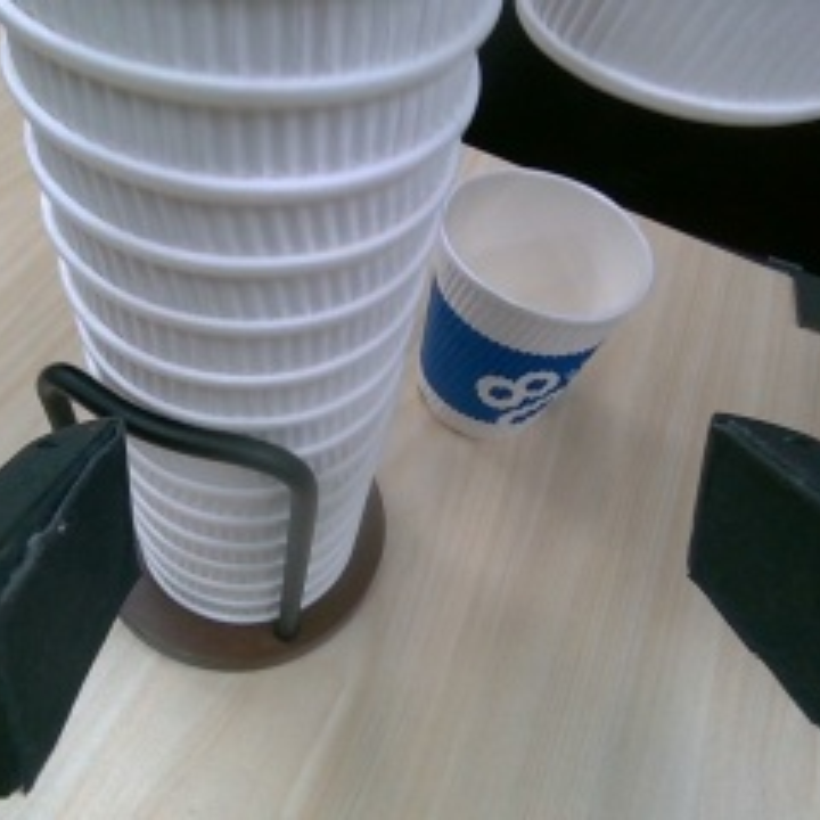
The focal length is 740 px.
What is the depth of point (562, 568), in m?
0.292
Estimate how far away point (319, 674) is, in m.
0.256
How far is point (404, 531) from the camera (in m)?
0.293
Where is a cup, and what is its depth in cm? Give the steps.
Location: (544, 261)
Edges: (514, 433), (559, 181)
Apparent size = √((559 - 514)² + (433 - 181)²) = 256 px
Actual size ≈ 10.3 cm
Depth = focal length × actual size / apparent size = 740 × 10.3 / 256 = 29.8 cm
